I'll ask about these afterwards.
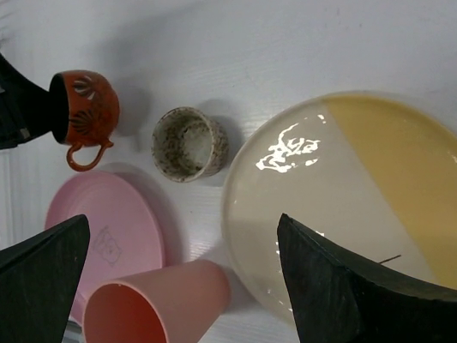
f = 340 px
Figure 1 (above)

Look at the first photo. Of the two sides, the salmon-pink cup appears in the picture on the left.
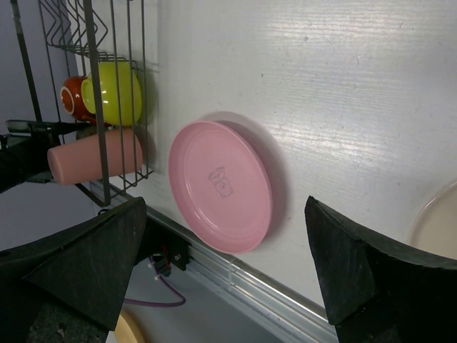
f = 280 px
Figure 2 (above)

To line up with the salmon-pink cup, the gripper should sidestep left.
